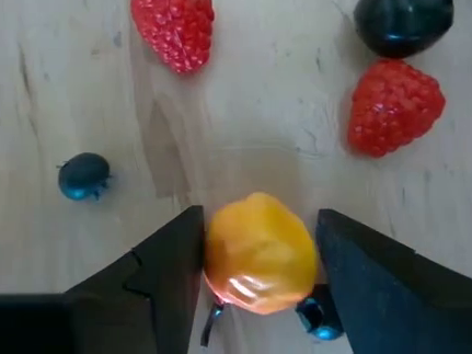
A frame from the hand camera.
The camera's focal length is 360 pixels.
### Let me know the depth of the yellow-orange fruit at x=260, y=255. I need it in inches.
Roughly 3.5 inches

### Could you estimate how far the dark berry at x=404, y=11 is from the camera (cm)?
Roughly 9.0 centimetres

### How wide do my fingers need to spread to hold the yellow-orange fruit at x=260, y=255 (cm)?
Roughly 3.1 centimetres

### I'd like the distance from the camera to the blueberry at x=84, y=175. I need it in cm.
Roughly 10.2 centimetres

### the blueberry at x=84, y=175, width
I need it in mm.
Roughly 15 millimetres

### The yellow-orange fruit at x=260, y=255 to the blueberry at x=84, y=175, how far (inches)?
Roughly 2.2 inches

